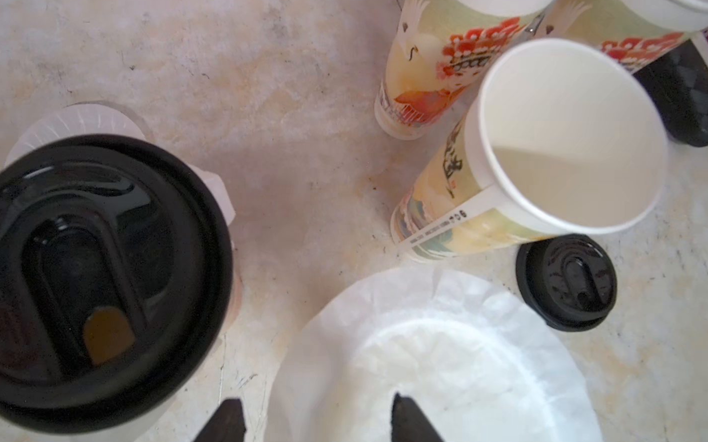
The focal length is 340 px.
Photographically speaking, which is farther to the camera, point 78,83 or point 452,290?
point 78,83

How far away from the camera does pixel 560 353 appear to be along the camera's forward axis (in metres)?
0.127

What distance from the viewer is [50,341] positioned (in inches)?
3.22

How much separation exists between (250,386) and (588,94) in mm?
278

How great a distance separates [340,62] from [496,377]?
1.011 ft

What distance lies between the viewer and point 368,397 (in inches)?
4.53

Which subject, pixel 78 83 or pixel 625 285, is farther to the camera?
pixel 625 285

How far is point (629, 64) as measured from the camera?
24.4cm

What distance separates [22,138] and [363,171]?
0.977ft

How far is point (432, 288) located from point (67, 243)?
0.384ft

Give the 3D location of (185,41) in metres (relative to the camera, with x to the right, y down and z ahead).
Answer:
(-0.167, -0.166, 0.318)

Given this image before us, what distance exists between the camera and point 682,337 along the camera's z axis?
0.349 metres

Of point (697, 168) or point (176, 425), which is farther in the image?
point (697, 168)

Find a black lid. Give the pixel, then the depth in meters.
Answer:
(79, 281), 0.089 meters

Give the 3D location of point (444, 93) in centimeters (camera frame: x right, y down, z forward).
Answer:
(6.5, -9.0, 26.5)

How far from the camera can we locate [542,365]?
12.6cm

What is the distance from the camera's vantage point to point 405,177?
331 millimetres

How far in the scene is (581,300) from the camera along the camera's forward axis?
12.57 inches
